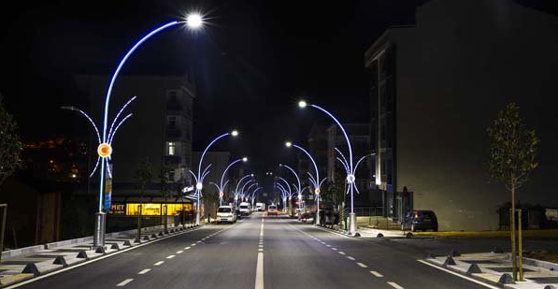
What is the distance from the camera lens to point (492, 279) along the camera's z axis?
16.2m

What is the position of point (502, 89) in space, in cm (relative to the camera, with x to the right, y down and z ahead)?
(1950, -481, 5718)

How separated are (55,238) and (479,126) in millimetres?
38678

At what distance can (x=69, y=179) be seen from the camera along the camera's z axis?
62632mm

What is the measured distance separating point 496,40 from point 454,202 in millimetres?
14668

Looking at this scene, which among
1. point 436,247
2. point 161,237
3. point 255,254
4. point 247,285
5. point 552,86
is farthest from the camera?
point 552,86

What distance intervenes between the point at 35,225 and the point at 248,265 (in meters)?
14.6

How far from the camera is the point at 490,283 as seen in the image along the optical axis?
15.7m

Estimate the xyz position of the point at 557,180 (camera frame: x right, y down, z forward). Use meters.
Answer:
(24.63, 3.14, 57.91)

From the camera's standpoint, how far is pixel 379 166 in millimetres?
66788

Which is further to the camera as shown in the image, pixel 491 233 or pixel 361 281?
pixel 491 233

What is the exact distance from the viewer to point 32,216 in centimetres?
3032

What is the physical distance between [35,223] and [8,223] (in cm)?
123

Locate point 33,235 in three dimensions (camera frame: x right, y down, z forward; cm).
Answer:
(-1160, 428, 3096)

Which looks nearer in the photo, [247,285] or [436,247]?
[247,285]

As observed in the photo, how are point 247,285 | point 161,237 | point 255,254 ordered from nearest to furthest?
point 247,285 → point 255,254 → point 161,237

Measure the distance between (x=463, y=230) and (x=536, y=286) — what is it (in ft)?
142

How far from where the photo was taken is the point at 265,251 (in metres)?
26.8

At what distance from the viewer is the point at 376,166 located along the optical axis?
225 feet

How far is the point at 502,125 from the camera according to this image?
16660 mm

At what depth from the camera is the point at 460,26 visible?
2275 inches

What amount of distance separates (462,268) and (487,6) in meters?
44.3
